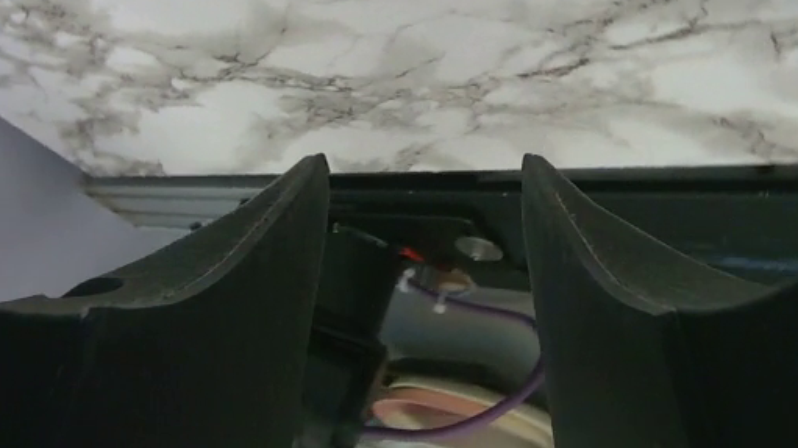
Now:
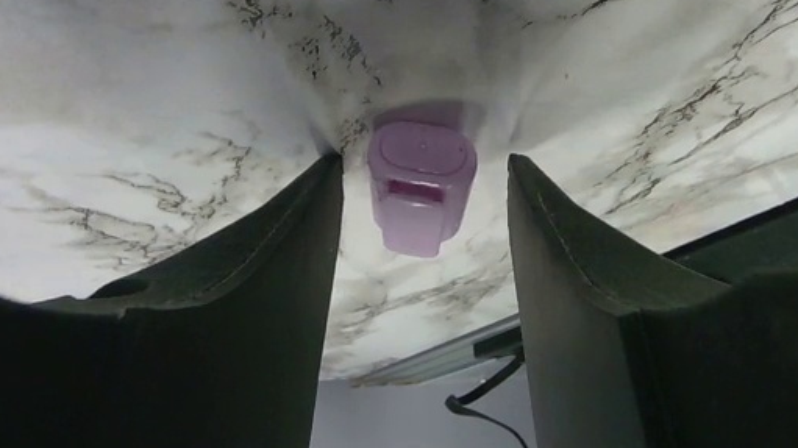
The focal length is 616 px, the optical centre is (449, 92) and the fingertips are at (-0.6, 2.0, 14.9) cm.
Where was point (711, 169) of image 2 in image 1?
[623, 78]
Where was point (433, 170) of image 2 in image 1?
out of view
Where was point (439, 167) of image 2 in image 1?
out of view
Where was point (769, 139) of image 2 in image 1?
[682, 72]
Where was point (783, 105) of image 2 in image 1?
[722, 38]
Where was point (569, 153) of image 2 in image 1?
out of view
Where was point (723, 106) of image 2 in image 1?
[694, 6]
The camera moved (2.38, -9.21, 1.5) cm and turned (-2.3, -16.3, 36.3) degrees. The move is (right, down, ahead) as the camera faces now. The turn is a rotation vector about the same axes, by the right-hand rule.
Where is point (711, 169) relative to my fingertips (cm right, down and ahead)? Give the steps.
Same point in image 1: (623, 78)
Lens distortion: small
Without the rotation = (623, 78) rotated by (2.3, 16.3, -36.3) degrees = (765, -121)
Shift in y = -121 − 169 = -290 px
Pixels from centre = -121 − 92 = -213 px
Depth = (focal length × move down − pixels from centre × move ahead) ÷ shift = (616 × (-9.21) − (-213) × 1.5) ÷ (-290) = (-5673.36 − (-319.5)) ÷ (-290) = -5353.86 ÷ (-290) = 18.5 cm
Right of the camera = (x − centre x) × depth ÷ focal length = (711 − 449) × 18.5 ÷ 616 = 7.9 cm
Down from the camera = (y − centre y) × depth ÷ focal length = (169 − 92) × 18.5 ÷ 616 = 2.3 cm
Offset = (right, down, depth) − fingertips = (7.9, 2.3, 18.5) − (-0.6, 2.0, 14.9) = (8.5, 0.3, 3.6) cm
If I closed now, would that point be between the fingertips? no
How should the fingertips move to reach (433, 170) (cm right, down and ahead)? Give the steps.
Same point in image 1: out of view, so can't triangulate
Depth ≈ 13.2 cm
Right of the camera = (x − centre x) × depth ÷ focal length = (433 − 449) × 13.2 ÷ 616 = -0.3 cm
Down from the camera = (y − centre y) × depth ÷ focal length = (170 − 92) × 13.2 ÷ 616 = 1.7 cm
Offset = (right, down, depth) − fingertips = (-0.3, 1.7, 13.2) − (-0.6, 2.0, 14.9) = (0.3, -0.3, -1.7) cm
If I closed now, would that point be between the fingertips? maybe
